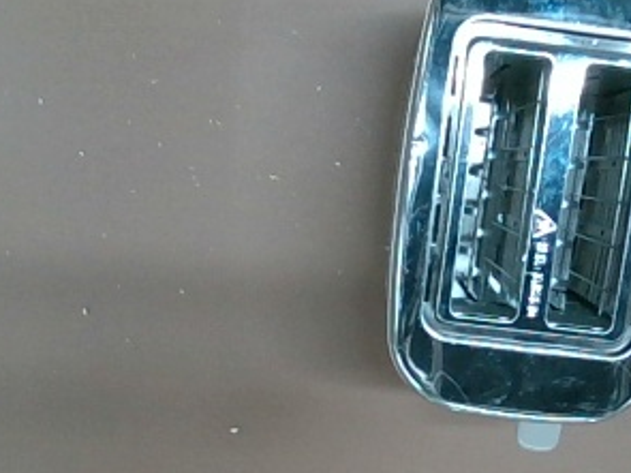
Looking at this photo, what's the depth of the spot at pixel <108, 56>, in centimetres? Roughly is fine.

62 cm

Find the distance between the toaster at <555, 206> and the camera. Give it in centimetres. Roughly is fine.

42 cm

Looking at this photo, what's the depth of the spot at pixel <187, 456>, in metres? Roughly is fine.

0.64 m

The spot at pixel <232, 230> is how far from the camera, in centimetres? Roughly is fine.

62 cm

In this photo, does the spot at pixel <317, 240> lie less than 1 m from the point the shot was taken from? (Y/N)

Y

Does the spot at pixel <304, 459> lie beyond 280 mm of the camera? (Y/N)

Y

